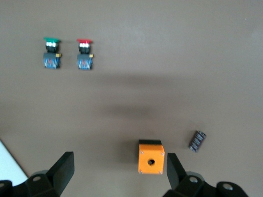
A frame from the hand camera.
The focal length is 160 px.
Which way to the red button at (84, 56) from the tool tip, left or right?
left
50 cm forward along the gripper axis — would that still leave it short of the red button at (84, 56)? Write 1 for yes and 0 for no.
0
